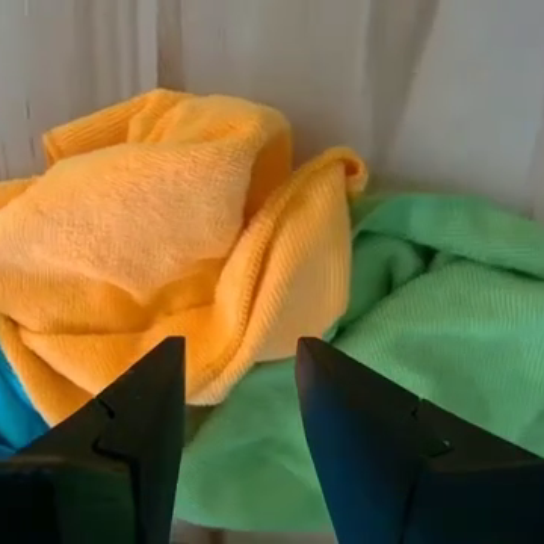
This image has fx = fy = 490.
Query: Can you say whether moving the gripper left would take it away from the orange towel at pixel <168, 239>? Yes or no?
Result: no
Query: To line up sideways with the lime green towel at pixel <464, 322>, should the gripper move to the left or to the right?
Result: right
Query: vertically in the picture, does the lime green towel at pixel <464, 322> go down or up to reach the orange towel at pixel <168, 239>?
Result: up
